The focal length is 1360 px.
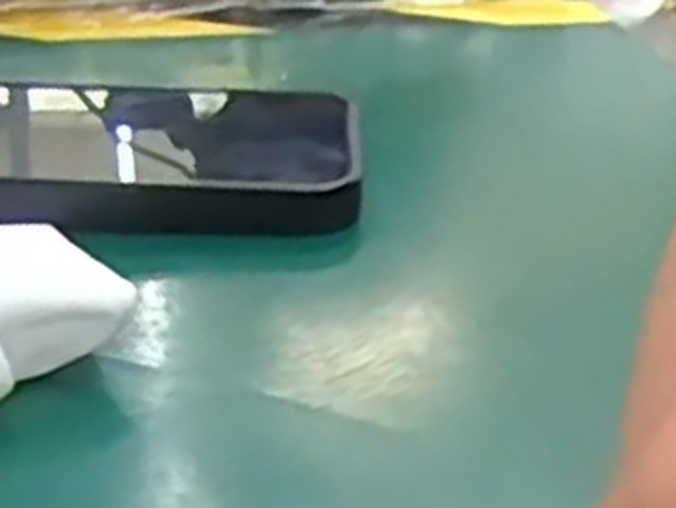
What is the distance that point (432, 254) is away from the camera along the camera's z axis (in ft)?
1.745

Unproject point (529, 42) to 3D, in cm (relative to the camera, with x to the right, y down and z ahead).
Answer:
(7.3, -8.0, 52.4)

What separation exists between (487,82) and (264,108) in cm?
19.7

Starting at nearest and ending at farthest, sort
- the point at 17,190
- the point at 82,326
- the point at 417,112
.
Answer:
the point at 82,326 < the point at 17,190 < the point at 417,112

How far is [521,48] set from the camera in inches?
20.63

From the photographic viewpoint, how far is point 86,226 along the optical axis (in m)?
0.303

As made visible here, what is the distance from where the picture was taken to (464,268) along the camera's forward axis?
1.753ft

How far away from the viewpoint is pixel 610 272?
0.543m

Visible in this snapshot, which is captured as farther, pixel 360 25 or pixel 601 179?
pixel 601 179

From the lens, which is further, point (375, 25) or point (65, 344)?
point (375, 25)

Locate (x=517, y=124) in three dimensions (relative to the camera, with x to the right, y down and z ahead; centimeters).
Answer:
(7.0, -5.1, 53.7)

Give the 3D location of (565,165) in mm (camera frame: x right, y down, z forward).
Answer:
(90, -35, 546)

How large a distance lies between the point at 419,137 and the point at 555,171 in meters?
0.060

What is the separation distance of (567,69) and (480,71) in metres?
0.036

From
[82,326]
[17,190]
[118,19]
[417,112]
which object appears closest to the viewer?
[82,326]

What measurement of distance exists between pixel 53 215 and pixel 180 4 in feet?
0.637

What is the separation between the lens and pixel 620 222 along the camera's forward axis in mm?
546

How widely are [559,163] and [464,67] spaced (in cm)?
5.7

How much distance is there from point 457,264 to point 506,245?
22mm

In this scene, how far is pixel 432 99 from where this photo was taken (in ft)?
1.709

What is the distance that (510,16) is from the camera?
20.41 inches

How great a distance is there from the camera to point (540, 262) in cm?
53.8

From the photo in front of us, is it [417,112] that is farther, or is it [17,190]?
[417,112]
